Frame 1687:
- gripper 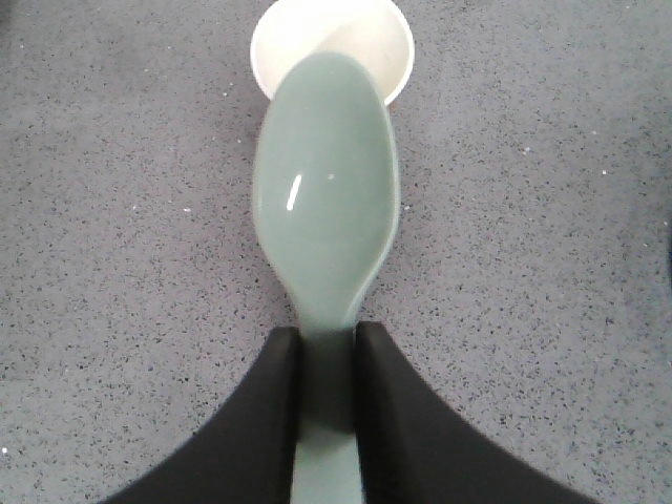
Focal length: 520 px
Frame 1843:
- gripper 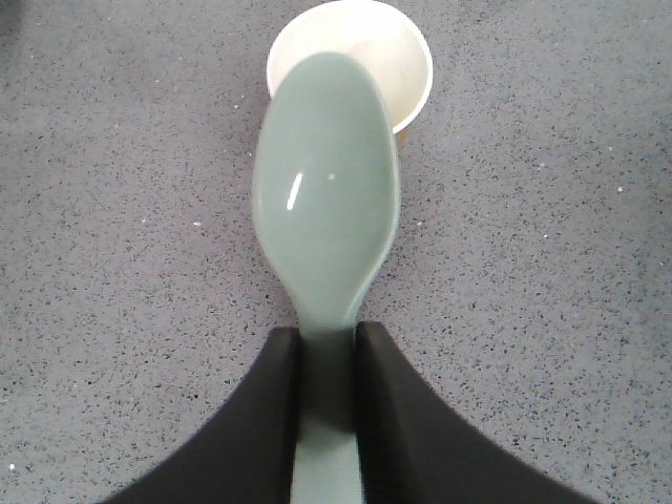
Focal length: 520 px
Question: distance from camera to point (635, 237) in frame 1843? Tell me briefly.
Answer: 36.9 cm, roughly.

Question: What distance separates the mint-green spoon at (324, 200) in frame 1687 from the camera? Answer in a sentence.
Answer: The depth is 15.6 cm.

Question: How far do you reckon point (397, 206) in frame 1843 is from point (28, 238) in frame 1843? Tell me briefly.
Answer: Somewhere around 34.3 cm.

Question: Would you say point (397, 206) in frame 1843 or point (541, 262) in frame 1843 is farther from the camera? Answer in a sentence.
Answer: Point (541, 262) in frame 1843 is the farther one.

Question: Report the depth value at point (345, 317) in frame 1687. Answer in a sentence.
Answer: The depth is 11.9 cm.

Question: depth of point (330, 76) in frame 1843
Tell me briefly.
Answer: Around 15.3 cm.

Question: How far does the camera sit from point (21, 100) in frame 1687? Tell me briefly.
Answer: Looks like 42.9 cm.

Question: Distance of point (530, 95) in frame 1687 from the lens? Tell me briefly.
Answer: Around 41.1 cm.

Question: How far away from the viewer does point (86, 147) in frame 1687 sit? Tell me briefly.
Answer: About 41.2 cm.

